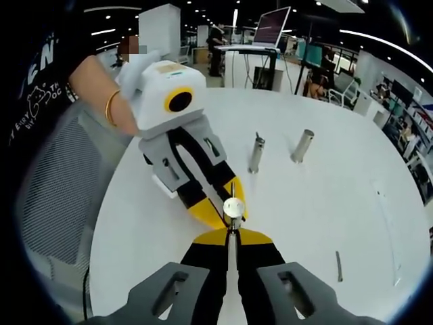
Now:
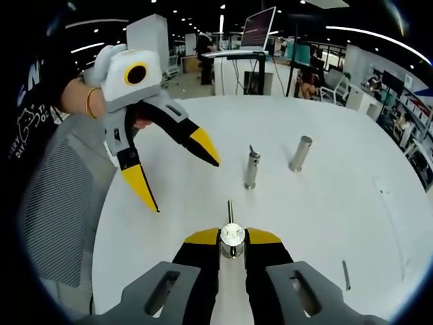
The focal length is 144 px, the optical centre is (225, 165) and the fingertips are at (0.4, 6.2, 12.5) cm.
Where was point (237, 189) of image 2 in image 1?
[241, 172]
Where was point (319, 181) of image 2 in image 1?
[318, 173]
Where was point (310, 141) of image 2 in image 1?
[312, 134]
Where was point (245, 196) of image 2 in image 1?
[248, 180]
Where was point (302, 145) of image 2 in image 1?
[304, 138]
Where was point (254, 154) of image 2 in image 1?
[260, 139]
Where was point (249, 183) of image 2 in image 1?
[253, 168]
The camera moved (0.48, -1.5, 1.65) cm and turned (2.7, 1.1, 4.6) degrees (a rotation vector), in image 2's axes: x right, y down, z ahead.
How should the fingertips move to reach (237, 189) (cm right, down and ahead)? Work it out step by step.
Same point in image 1: (241, 172)
Lens distortion: small
Without the rotation = (241, 172) rotated by (-2.7, -1.1, -4.6) degrees = (239, 178)
Disparity in y = 178 − 189 = -11 px
Pixels from centre = 178 − 165 = 13 px
Depth = (focal length × move down − pixels from centre × move ahead) ÷ disparity = (144 × (-1.5) − 13 × 1.65) ÷ (-11) = (-216 − 21.45) ÷ (-11) = -237.45 ÷ (-11) = 21.6 cm
Right of the camera = (x − centre x) × depth ÷ focal length = (237 − 225) × 21.6 ÷ 144 = 1.8 cm
Down from the camera = (y − centre y) × depth ÷ focal length = (189 − 165) × 21.6 ÷ 144 = 3.6 cm
From the fingertips = (right, down, depth) − fingertips = (1.8, 3.6, 21.6) − (0.4, 6.2, 12.5) = (1.4, -2.6, 9.1) cm
If I closed now, would that point be between the fingertips? no
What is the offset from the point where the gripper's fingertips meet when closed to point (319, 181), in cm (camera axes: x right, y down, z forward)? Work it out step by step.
Same point in image 1: (318, 173)
Lens distortion: too large to triangulate
Estimated depth ≈ 21.6 cm
Right of the camera ≈ 16.8 cm
Down from the camera ≈ 2.8 cm
From the fingertips = (right, down, depth) − fingertips = (16.8, 2.8, 21.6) − (0.4, 6.2, 12.5) = (16.4, -3.4, 9.1) cm
If I closed now, would that point be between the fingertips? no
